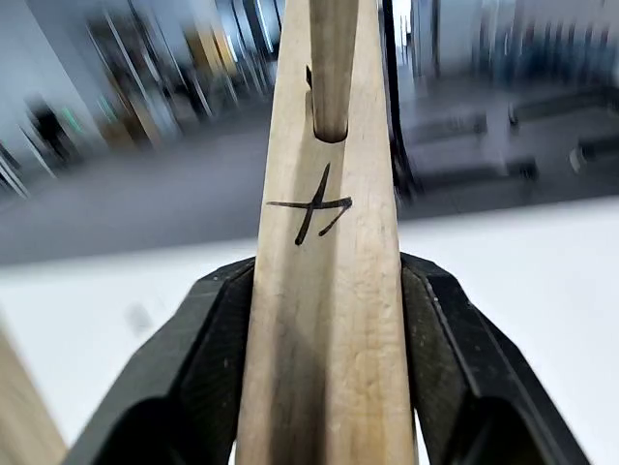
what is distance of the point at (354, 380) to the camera About 0.071 m.
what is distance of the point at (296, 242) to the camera About 0.085 m.
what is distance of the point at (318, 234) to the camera About 0.085 m.
